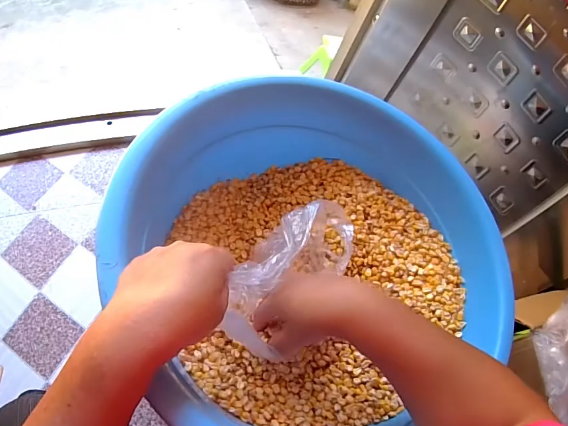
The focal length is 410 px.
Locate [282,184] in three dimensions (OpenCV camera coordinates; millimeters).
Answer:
(-2, -40, 562)

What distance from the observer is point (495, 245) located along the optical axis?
1.512ft

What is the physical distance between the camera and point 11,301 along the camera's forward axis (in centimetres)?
69.8

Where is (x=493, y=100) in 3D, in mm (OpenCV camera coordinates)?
(399, -222, 675)

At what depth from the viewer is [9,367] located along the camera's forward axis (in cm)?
63.6

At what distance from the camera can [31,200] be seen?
832 millimetres

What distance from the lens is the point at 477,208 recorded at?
1.586 feet

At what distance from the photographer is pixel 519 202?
0.724 meters

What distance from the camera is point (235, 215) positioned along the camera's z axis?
0.535 m

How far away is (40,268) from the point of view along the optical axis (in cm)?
76.0

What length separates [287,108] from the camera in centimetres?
46.5

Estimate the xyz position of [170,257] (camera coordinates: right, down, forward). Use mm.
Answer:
(-84, 33, 295)

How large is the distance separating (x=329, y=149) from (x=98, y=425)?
0.447 metres
